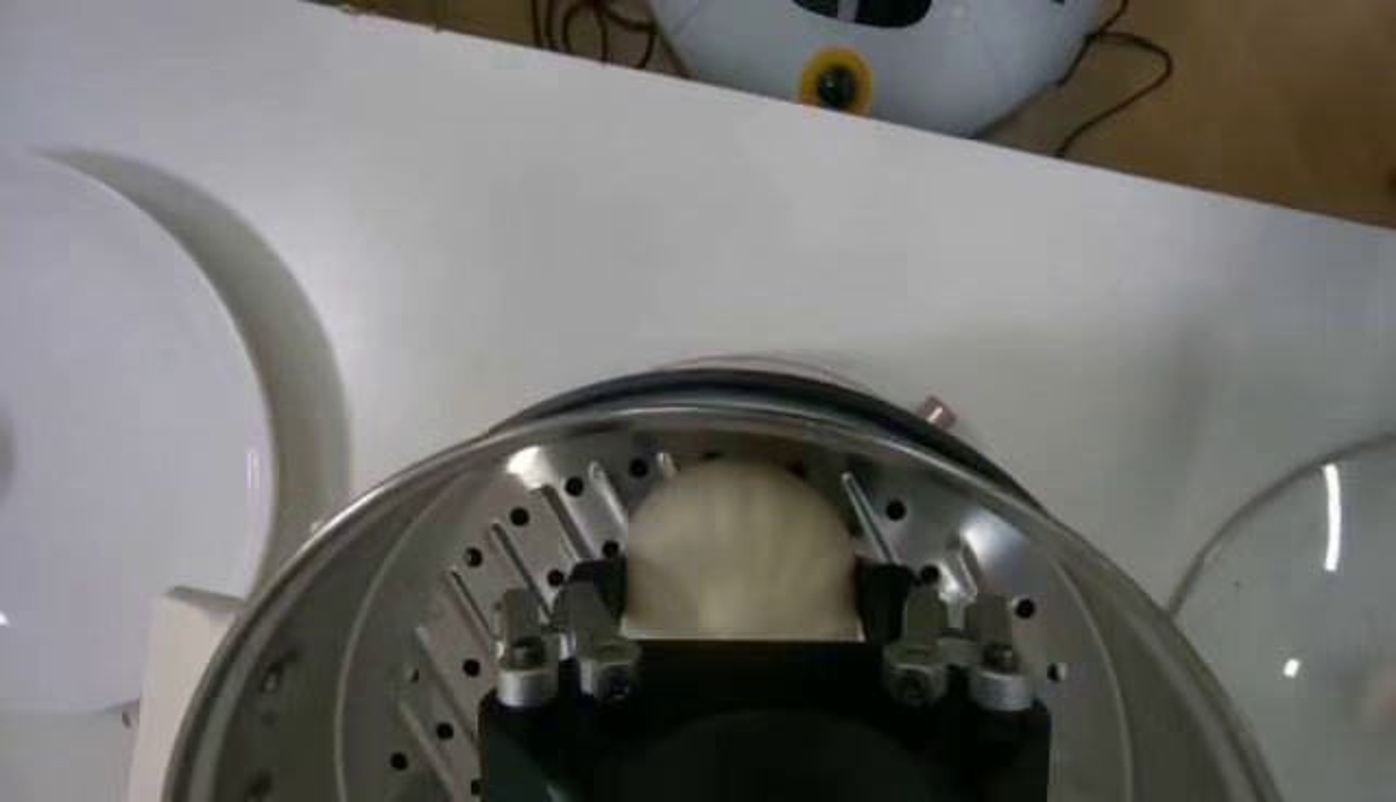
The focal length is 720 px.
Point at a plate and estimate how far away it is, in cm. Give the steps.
Position in the image: (138, 458)
Endpoints: (137, 210), (137, 696)
Apparent size = 696 - 210 = 486 px
True size ≈ 27.7 cm
Distance from the camera = focal length × true size / apparent size = 720 × 27.7 / 486 = 41.0 cm
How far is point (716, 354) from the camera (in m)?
0.379
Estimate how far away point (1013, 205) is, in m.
0.358
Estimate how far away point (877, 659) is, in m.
0.159
